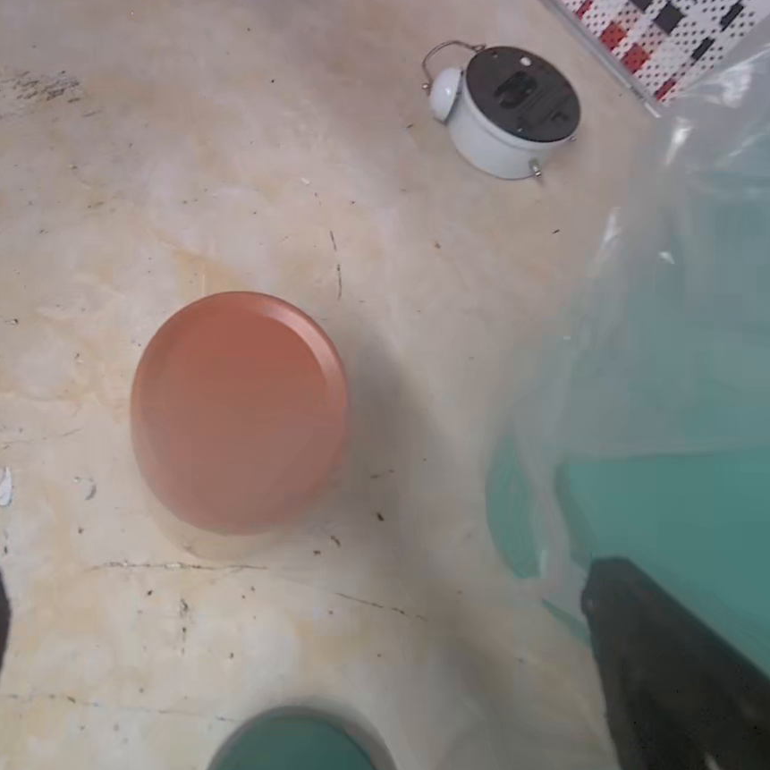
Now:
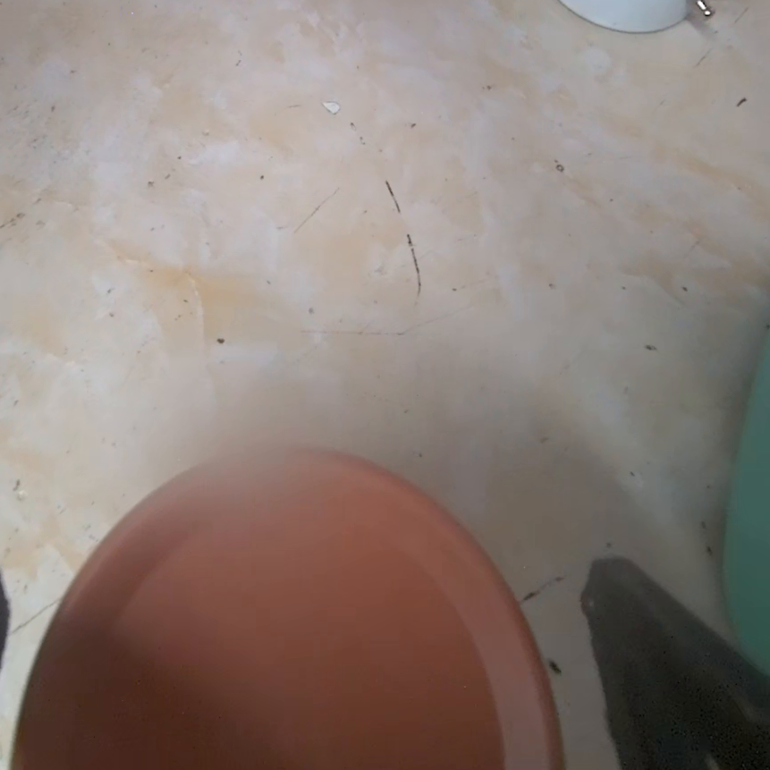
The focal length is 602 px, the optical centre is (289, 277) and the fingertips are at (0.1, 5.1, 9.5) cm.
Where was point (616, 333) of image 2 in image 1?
[452, 345]
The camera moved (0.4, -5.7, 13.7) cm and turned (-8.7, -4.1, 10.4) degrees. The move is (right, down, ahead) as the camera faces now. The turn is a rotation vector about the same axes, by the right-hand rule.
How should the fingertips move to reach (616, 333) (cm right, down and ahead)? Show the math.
Same point in image 1: (452, 345)
Lens distortion: small
Without the rotation = (452, 345) rotated by (8.7, 4.1, -10.4) degrees = (500, 219)
Shift in x = 500 - 616 = -116 px
Pixels from centre = 500 - 289 = 211 px
Depth = (focal length * move right - pixels from centre * move ahead) / shift = (602 * 0.4 - 211 * 13.7) / (-116) = (240.8 - 2890.7) / (-116) = -2649.9 / (-116) = 22.8 cm
Right of the camera = (x - centre x) * depth / focal length = (616 - 289) * 22.8 / 602 = 12.4 cm
Down from the camera = (y - centre y) * depth / focal length = (333 - 277) * 22.8 / 602 = 2.1 cm
Offset = (right, down, depth) - fingertips = (12.4, 2.1, 22.8) - (0.1, 5.1, 9.5) = (12.3, -3.0, 13.3) cm
If I closed now, would that point be between the fingertips? no
